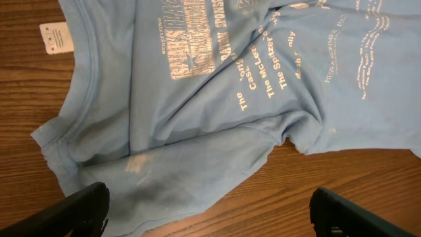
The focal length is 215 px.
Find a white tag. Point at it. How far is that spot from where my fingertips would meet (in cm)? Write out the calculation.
Where the fingertips would meet: pixel (209, 195), depth ≈ 9.5 cm
White tag: pixel (56, 36), depth ≈ 19.4 cm
Ahead = object depth − fingertip depth = 19.4 − 9.5 = 9.9 cm
Right of the fingertips ≈ -14.1 cm
Down from the fingertips ≈ -10.9 cm
Distance = √(ahead² + right² + down²) = √(9.9² + (-14.1)² + (-10.9)²) = 20.4 cm
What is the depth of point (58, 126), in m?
0.201
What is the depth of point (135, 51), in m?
0.214
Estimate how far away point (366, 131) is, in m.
0.312
